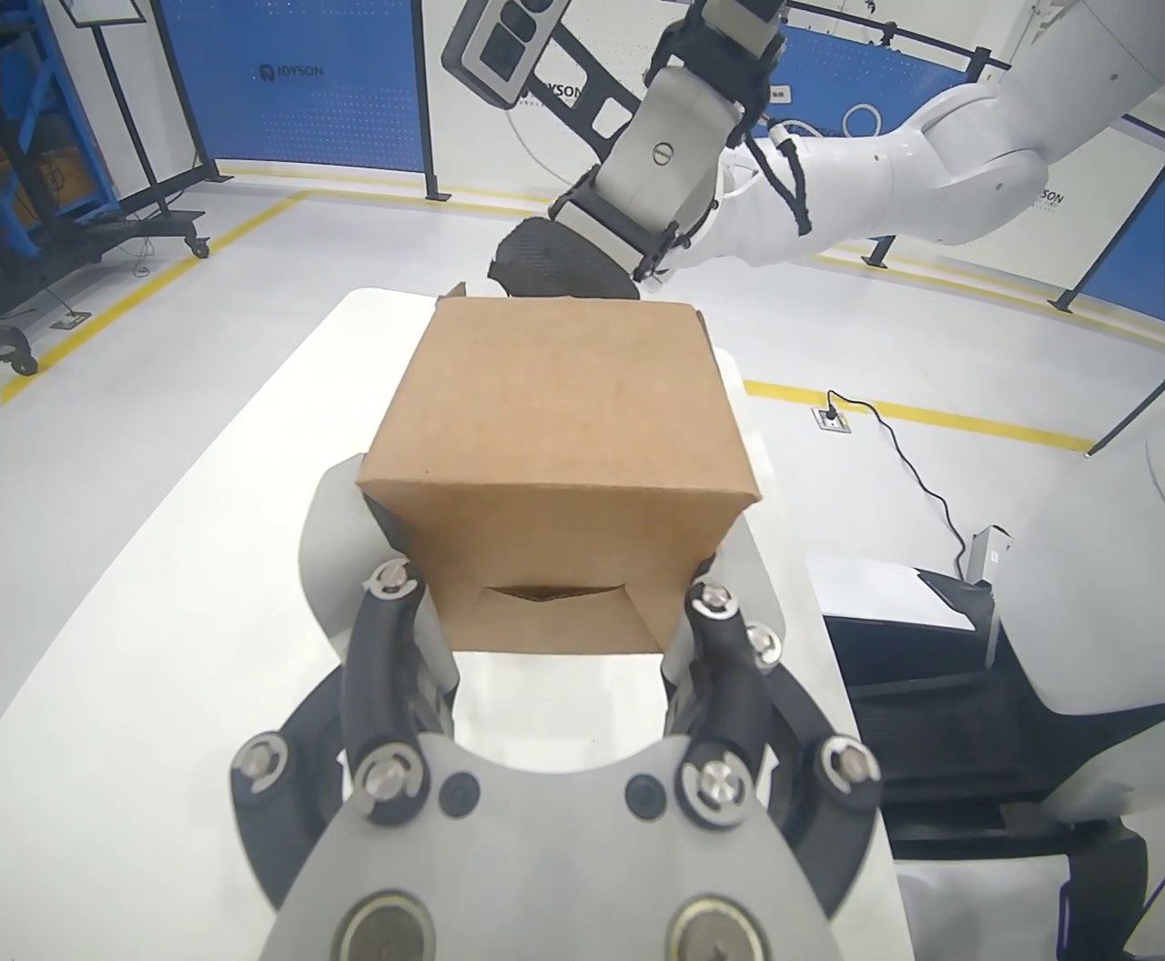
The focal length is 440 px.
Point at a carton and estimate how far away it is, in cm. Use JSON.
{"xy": [555, 400], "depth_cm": 9.7}
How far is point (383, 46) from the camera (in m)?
2.169
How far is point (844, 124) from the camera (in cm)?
220.0
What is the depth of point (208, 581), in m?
0.328
